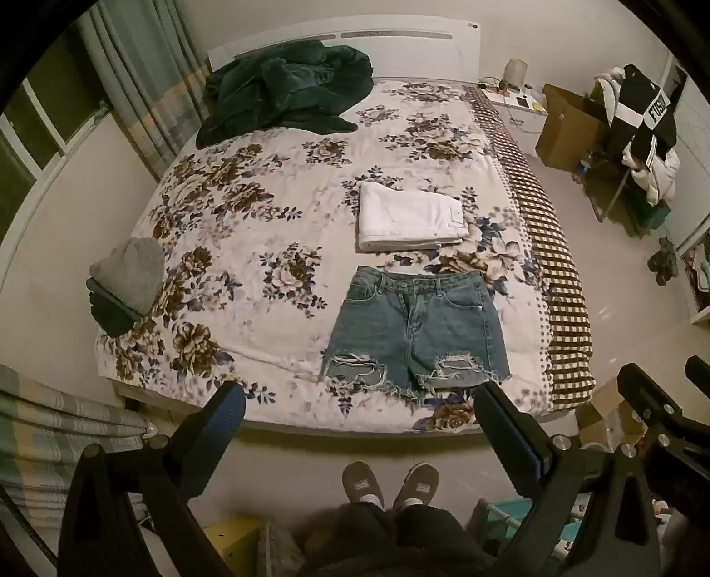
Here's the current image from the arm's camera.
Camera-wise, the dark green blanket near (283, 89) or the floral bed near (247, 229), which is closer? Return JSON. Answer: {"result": "floral bed"}
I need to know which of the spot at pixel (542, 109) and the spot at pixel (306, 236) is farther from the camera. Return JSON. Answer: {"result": "spot at pixel (542, 109)"}
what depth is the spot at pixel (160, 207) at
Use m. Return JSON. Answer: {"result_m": 1.099}
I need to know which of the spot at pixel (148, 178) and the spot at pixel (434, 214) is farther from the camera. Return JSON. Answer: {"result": "spot at pixel (148, 178)"}
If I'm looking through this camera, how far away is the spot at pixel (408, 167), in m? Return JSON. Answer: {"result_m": 1.029}
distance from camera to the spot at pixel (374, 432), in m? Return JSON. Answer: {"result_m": 0.679}
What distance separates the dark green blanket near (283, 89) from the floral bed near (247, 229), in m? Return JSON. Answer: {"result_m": 0.827}
